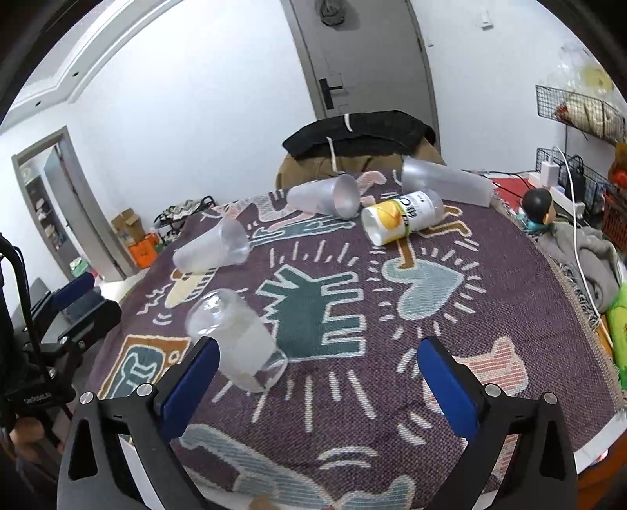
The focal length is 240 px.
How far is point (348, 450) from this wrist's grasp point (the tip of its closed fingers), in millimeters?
126

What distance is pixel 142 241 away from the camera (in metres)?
2.099

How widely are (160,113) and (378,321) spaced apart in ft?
7.323

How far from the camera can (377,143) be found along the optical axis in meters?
0.641

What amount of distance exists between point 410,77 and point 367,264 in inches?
65.74

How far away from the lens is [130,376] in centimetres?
27.0

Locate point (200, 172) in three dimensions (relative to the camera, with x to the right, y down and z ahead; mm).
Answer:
(-987, -825, 1761)

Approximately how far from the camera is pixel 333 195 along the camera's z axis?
40.9 cm

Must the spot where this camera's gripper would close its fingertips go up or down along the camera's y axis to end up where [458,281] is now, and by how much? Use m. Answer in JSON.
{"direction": "up", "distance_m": 0.021}

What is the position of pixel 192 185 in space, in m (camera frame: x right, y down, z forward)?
(-1.105, -0.742, 1.840)

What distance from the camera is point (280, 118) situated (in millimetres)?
1480

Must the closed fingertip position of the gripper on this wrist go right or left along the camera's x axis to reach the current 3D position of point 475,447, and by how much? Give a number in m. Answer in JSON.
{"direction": "right", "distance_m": 0.041}

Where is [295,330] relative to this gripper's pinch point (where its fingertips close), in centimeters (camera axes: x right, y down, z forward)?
(-2.7, 3.7, 15.5)

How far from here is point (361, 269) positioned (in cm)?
33.9

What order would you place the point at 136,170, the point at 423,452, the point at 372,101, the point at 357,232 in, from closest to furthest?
the point at 423,452 < the point at 357,232 < the point at 372,101 < the point at 136,170

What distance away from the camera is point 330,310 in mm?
296

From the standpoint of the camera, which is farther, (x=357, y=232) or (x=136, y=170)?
(x=136, y=170)

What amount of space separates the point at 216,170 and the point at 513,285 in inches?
80.33

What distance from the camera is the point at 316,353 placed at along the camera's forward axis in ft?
0.829

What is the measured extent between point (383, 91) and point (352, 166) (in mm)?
1122

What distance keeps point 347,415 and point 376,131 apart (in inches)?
28.15

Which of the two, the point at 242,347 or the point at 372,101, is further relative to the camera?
the point at 372,101

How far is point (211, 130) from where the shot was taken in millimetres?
1523

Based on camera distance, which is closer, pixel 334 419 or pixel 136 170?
pixel 334 419

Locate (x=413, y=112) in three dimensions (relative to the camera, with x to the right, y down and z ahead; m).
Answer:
(0.686, -1.126, 1.358)

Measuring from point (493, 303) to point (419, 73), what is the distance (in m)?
1.756

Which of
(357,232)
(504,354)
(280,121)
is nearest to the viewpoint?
(504,354)
